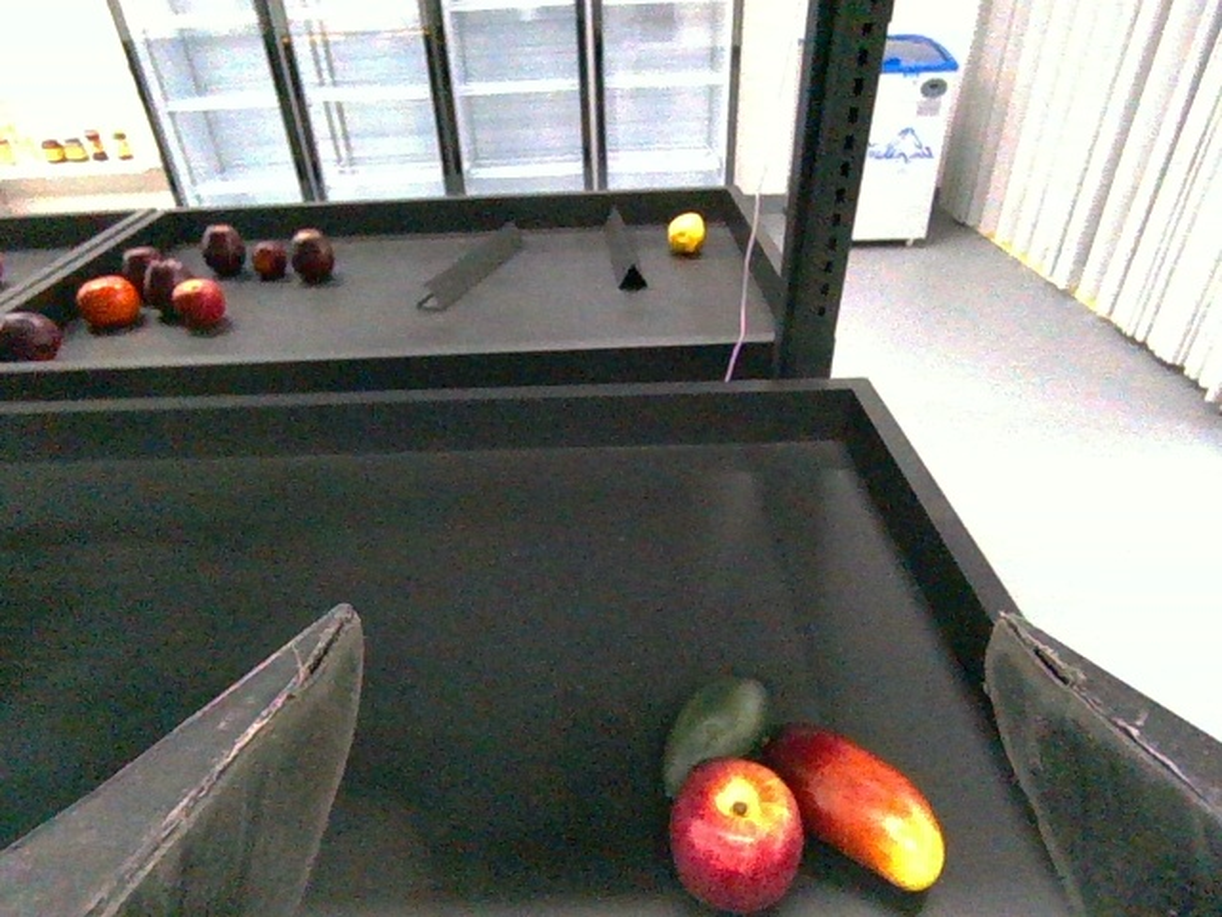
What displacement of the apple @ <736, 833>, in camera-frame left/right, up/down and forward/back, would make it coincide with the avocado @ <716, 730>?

0 cm to the left, then 3 cm up, then 8 cm forward

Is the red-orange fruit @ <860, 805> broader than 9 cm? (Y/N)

N

